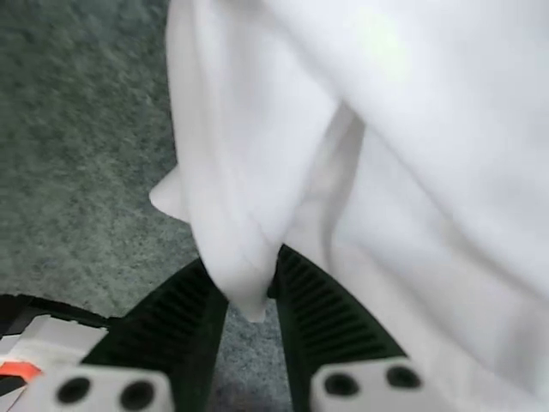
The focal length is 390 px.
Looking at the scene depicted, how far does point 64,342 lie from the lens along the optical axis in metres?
0.19

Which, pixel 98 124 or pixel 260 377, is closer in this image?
pixel 98 124

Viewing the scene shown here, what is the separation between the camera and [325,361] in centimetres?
8.3

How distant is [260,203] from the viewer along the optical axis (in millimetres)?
122

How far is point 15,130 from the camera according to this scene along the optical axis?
5.34 inches

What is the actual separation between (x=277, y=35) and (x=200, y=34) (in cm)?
2.0

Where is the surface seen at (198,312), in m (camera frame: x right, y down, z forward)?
(-0.018, 0.029, 0.099)

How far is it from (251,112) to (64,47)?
0.198 feet

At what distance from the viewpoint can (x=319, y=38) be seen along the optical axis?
0.310ft

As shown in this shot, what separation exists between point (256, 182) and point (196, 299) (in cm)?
3.8

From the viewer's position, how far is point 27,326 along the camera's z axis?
0.20m

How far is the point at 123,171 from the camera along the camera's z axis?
14.1 centimetres

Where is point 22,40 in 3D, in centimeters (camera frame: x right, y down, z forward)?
(-7.4, -4.8, 11.7)

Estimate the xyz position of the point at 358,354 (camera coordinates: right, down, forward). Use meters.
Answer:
(0.019, 0.034, 0.085)

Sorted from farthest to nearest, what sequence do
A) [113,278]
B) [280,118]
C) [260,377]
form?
[260,377]
[113,278]
[280,118]

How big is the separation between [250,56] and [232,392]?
19.6 cm

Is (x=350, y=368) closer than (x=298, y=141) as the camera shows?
Yes

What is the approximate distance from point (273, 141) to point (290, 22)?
3.2 centimetres

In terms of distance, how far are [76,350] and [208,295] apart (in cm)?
12.5

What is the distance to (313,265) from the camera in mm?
117

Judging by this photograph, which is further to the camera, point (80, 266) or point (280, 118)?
point (80, 266)

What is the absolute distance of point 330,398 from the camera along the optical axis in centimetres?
7.3

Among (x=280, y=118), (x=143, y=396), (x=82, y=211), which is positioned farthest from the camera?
(x=82, y=211)
